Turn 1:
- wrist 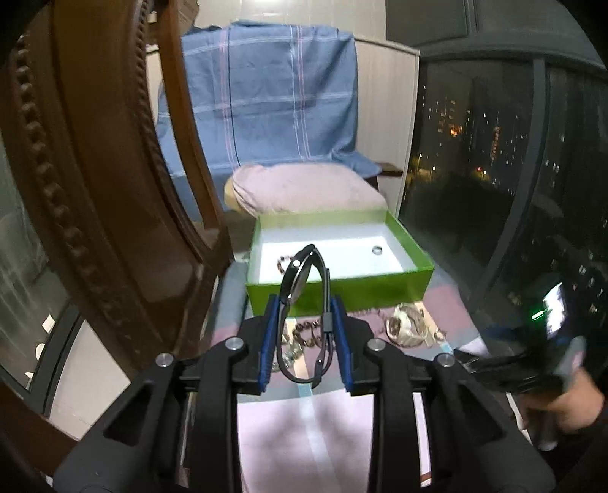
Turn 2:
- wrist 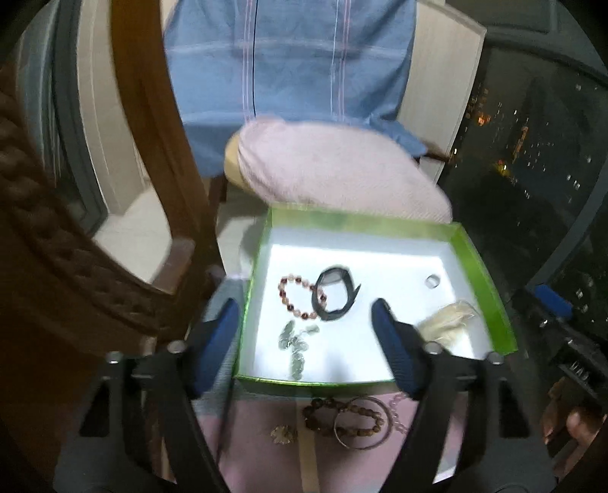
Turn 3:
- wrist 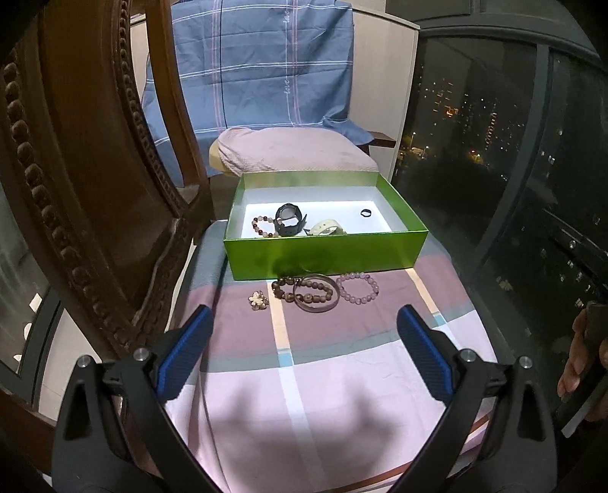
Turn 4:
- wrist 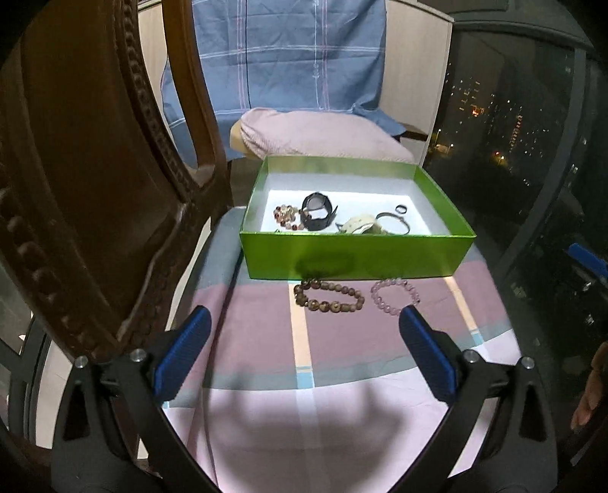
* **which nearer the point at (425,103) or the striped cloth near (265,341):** striped cloth near (265,341)
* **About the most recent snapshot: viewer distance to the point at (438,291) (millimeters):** 259
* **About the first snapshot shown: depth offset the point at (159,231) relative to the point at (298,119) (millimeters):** -772
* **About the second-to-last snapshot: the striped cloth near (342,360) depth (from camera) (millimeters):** 229
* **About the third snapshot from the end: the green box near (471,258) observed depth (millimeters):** 256
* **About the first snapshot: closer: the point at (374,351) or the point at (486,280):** point at (374,351)
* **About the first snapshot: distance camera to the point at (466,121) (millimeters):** 737
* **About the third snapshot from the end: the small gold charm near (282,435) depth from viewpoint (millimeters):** 153
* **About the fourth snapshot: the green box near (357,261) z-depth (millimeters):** 249
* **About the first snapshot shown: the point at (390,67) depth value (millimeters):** 887
